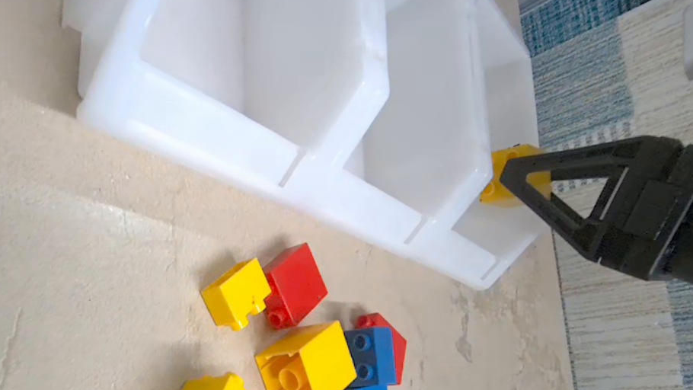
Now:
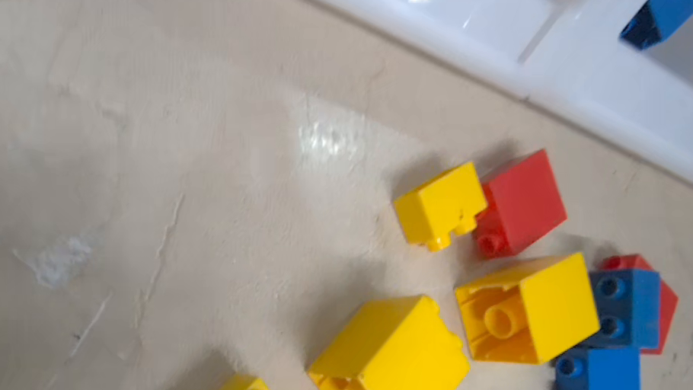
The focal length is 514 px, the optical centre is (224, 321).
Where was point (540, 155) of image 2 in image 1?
[304, 247]
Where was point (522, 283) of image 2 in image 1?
[301, 350]
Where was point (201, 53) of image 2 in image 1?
[27, 182]
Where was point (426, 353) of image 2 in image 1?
out of view
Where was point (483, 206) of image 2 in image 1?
[268, 291]
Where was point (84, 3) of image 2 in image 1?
out of view
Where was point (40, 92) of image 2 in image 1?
out of view
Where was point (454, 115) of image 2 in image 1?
[240, 218]
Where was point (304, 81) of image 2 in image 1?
[120, 200]
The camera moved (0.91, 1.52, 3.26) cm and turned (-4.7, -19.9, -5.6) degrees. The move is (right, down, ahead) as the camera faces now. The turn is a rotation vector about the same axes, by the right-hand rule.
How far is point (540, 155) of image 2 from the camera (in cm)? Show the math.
Same point in image 1: (304, 247)
Lens distortion: small, but non-square pixels can throw off triangulation
Depth ≈ 22.2 cm
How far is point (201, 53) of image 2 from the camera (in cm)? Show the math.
Same point in image 1: (27, 182)
Lens distortion: small, but non-square pixels can throw off triangulation
Depth ≈ 17.9 cm
